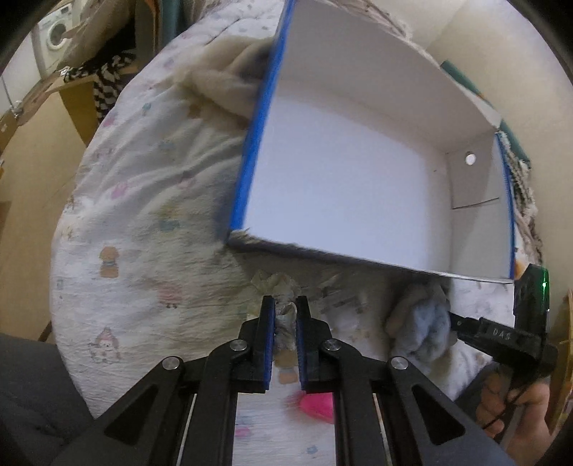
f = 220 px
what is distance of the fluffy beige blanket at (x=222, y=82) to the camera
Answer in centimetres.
19.3 cm

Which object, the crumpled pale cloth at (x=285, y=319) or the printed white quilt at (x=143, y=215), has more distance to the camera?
The printed white quilt

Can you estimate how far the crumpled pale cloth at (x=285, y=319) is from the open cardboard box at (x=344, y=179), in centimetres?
17.2 cm

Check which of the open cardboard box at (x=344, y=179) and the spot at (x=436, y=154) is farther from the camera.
The spot at (x=436, y=154)

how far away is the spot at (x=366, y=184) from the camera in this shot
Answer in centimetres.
23.7 cm

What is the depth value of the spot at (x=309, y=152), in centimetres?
22.1 cm

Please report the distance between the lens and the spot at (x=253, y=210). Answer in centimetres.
20.1 cm

